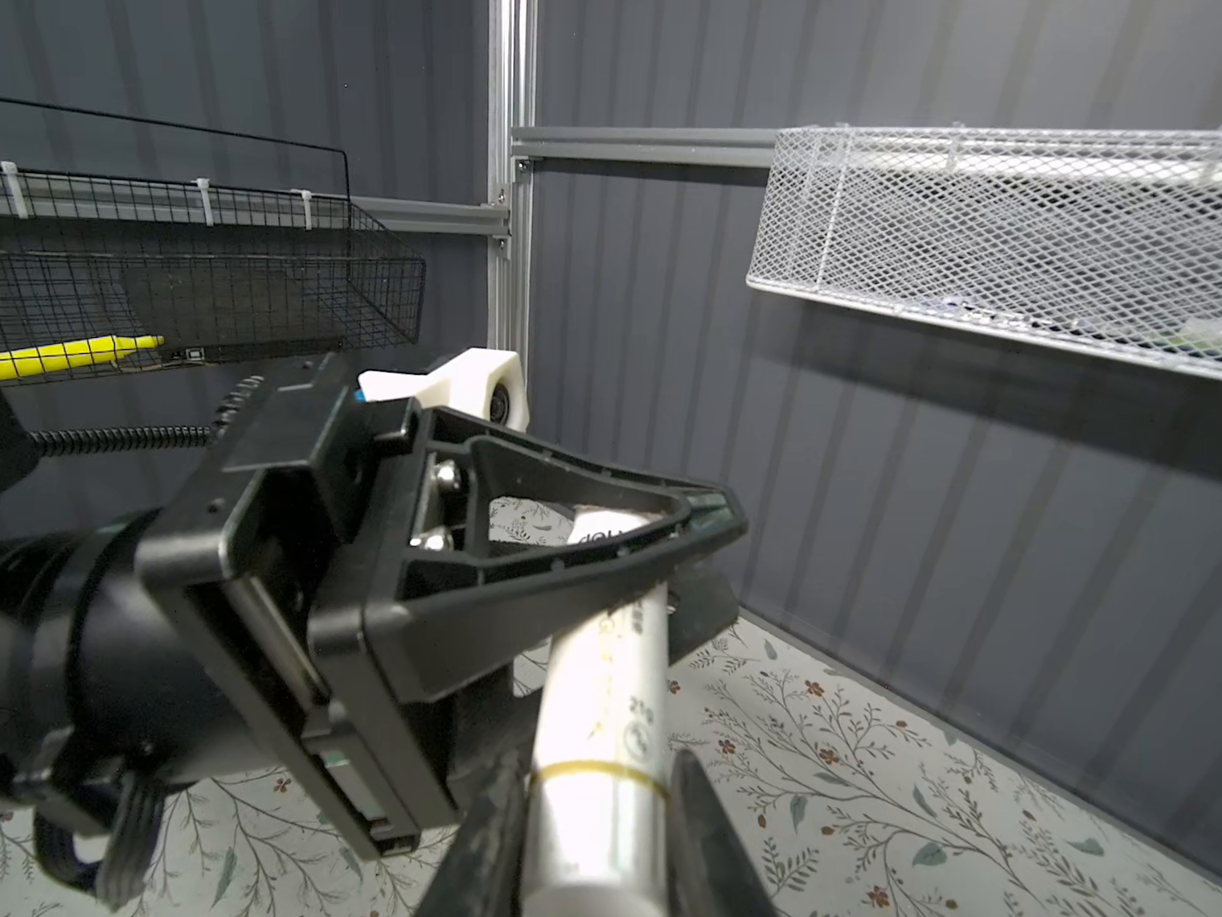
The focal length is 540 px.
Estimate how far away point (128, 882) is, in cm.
10.2
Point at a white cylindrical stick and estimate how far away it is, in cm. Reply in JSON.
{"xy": [596, 862], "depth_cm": 7.9}
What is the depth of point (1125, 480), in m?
0.413
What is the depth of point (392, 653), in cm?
8.9
